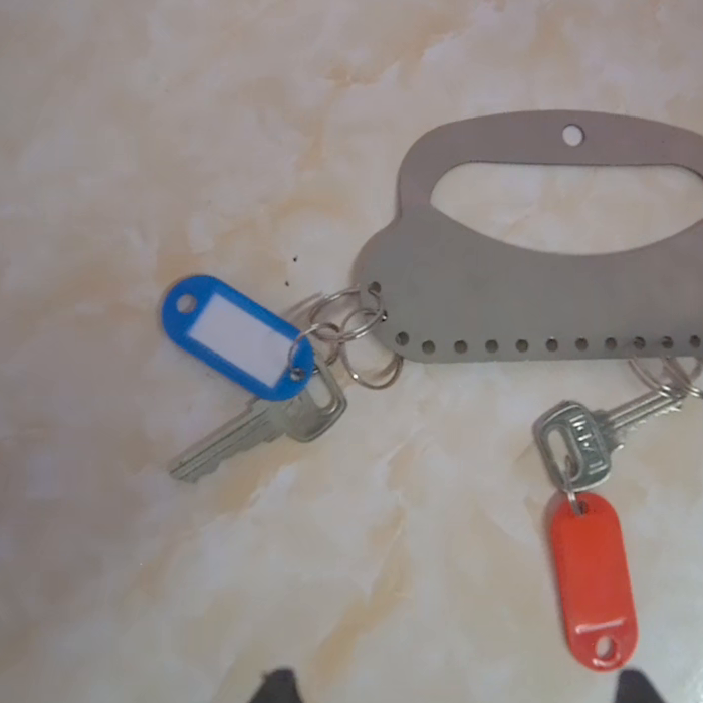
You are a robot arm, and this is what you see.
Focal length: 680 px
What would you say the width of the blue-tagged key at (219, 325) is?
About 22 millimetres
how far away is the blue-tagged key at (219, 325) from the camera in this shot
About 204 millimetres
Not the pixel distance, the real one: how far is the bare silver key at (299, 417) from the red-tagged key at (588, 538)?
About 95 millimetres
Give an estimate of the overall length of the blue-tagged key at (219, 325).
About 49 millimetres
